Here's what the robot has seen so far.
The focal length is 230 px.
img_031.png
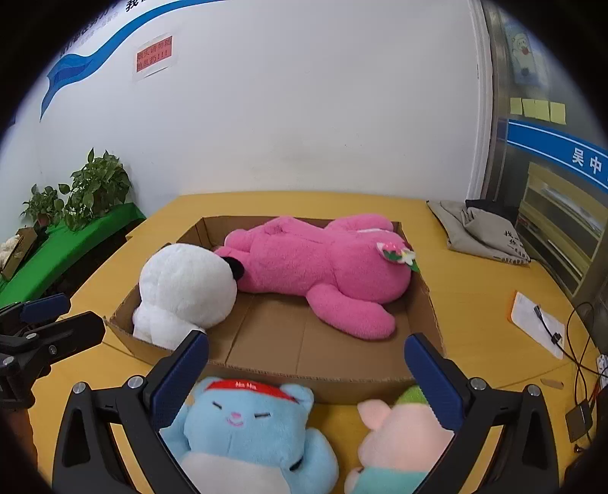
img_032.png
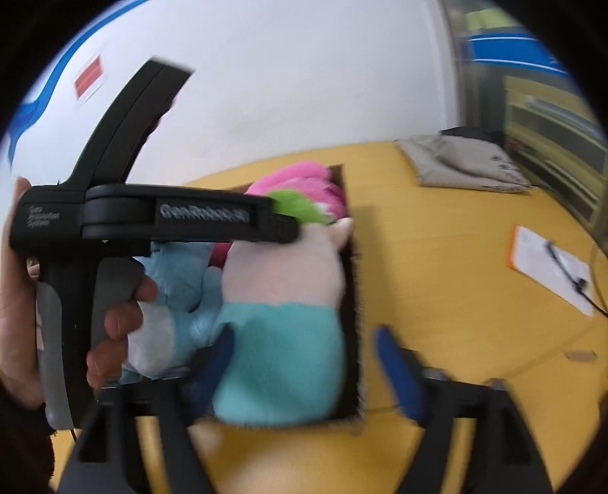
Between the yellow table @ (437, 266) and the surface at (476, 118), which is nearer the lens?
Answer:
the yellow table @ (437, 266)
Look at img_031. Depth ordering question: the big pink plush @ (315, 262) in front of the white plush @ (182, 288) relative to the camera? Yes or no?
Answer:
no
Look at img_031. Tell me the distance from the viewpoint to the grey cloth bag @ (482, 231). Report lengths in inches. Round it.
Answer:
about 20 in
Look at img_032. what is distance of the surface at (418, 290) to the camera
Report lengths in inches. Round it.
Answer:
about 10 in
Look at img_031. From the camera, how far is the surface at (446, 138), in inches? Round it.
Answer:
about 27 in
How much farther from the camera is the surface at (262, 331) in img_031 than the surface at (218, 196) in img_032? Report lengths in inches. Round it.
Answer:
10 in
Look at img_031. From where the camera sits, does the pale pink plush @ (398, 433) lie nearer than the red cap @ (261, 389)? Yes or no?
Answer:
yes
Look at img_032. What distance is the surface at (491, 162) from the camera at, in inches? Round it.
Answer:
about 15 in
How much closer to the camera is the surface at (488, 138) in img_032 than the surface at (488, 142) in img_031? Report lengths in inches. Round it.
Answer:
7 in
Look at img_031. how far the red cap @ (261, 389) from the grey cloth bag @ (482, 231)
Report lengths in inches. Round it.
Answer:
about 26 in
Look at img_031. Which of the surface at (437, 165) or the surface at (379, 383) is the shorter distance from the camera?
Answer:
the surface at (379, 383)
